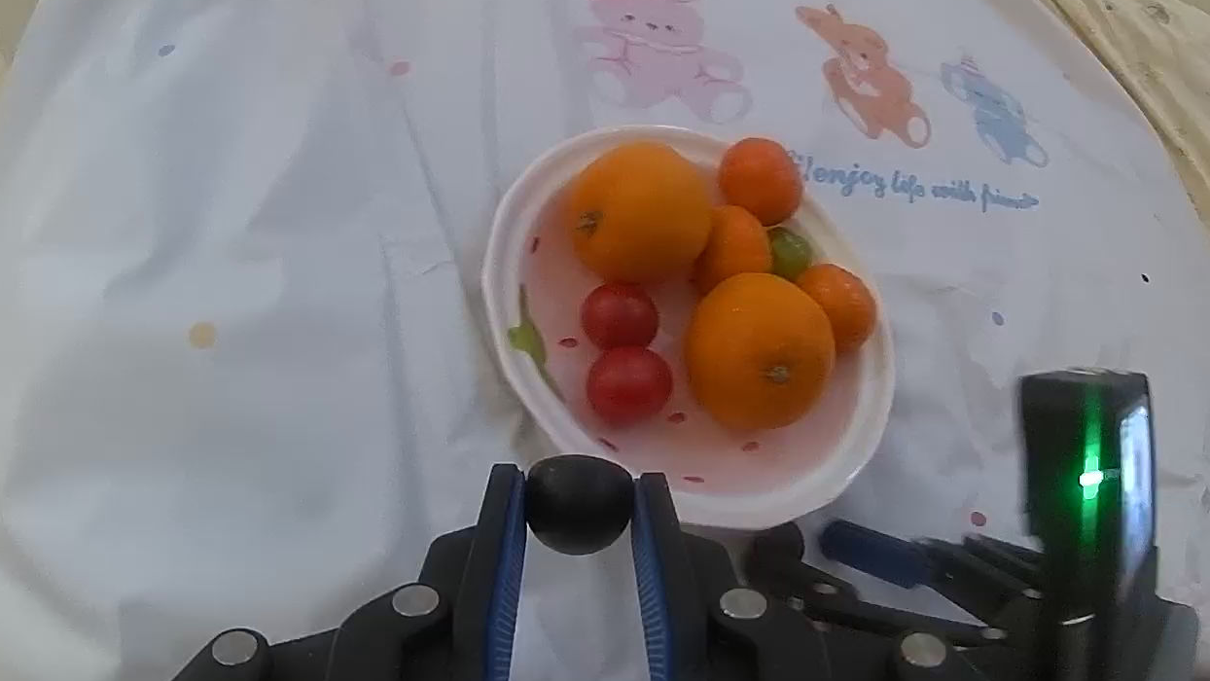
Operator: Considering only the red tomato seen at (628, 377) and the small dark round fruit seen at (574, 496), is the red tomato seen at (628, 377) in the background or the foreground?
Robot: The background
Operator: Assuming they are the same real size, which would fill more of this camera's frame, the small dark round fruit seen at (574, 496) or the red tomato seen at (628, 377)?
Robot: The small dark round fruit
